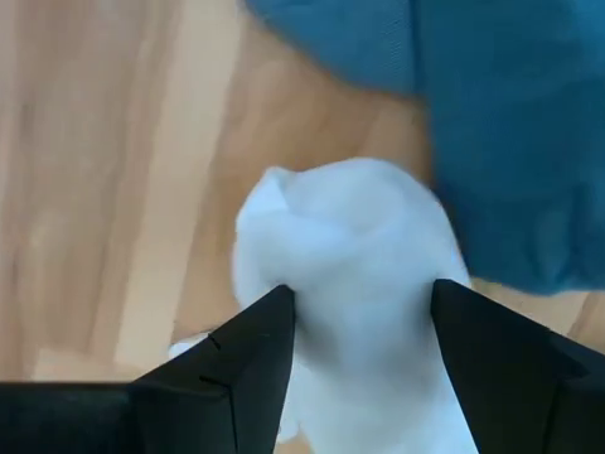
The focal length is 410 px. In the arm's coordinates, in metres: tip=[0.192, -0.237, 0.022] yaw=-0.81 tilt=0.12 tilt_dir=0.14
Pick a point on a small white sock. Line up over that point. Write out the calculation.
Small white sock: at (351, 252)
Where the gripper would land: (361, 302)
Offset right in the image ≈ -0.005 m
Offset up in the image ≈ 0.017 m
Image right, in the arm's axes = (cos(yaw), sin(yaw)) = (cos(-0.81), sin(-0.81)) = (0.689, -0.724)
Image up, in the arm's axes = (-sin(yaw), cos(yaw)) = (0.724, 0.689)
Move = offset right · image right + offset up · image up = -0.005 · (0.689, -0.724) + 0.017 · (0.724, 0.689) = (0.009, 0.015) m
New position = tip + move = (0.192, -0.237) + (0.009, 0.015) = (0.201, -0.222) m
Length of the move = √(0.009² + 0.015²) = 0.017 m
Lined up before the move (within 0.02 m)? 0.017 < 0.02, so yes
